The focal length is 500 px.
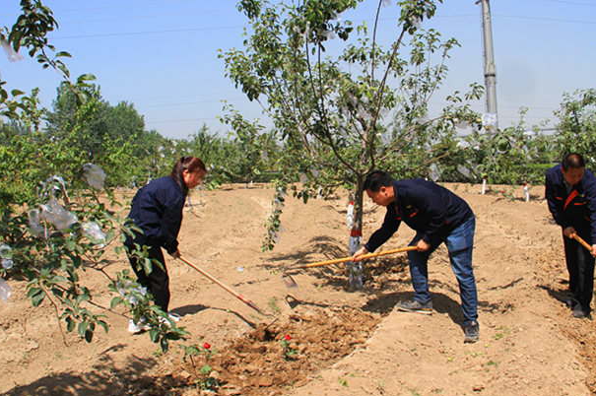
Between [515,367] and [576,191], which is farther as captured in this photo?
[576,191]

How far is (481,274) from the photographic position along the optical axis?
272 inches

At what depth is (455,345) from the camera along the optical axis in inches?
182

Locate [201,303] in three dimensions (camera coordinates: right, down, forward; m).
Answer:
(-1.05, 1.15, 5.53)

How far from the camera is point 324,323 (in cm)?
516

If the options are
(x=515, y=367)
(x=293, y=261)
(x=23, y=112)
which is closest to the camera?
(x=23, y=112)

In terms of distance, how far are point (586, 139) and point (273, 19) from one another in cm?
673

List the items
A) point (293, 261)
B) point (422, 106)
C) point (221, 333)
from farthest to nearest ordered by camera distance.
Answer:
point (293, 261) → point (422, 106) → point (221, 333)

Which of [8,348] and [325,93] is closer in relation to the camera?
[8,348]

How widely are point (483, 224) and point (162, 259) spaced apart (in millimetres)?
7464

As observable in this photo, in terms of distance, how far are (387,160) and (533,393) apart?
120 inches

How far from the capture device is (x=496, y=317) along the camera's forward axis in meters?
5.23

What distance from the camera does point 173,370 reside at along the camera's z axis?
410 cm

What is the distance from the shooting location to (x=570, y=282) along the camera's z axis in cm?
537

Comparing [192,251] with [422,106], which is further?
[192,251]

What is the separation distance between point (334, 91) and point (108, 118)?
4994 centimetres

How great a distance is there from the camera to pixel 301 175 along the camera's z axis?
237 inches

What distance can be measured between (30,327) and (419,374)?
372 cm

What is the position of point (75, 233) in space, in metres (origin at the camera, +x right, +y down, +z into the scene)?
(-0.96, 0.15, 2.21)

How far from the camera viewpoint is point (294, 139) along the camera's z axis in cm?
600

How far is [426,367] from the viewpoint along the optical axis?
13.7ft

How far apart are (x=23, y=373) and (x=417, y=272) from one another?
11.6 feet

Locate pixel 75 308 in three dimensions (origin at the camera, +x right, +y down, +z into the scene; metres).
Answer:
(-0.97, 0.48, 2.24)
